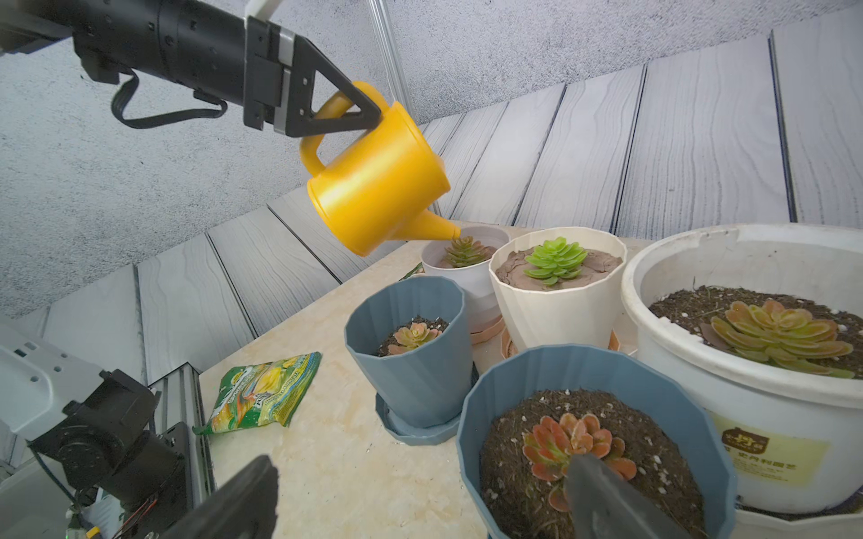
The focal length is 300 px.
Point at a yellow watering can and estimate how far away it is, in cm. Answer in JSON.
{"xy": [373, 192], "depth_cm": 28.3}
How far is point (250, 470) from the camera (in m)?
0.082
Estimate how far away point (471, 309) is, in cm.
41.3
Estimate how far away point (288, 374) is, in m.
0.481
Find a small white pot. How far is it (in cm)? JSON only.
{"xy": [571, 315], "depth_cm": 27.8}
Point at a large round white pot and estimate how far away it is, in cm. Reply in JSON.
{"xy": [762, 255], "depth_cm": 23.6}
